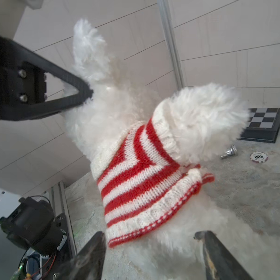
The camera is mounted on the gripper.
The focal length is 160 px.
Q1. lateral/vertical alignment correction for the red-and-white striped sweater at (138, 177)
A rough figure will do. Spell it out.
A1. one centimetre to the left / two centimetres up

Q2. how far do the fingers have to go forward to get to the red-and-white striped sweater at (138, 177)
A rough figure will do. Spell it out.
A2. three centimetres

